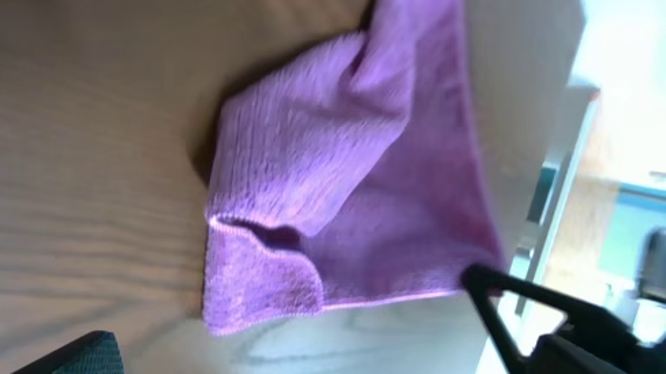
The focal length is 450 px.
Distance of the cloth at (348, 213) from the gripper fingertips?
232 millimeters.
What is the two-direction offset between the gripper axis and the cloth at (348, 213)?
Right 21 millimeters; down 81 millimeters.
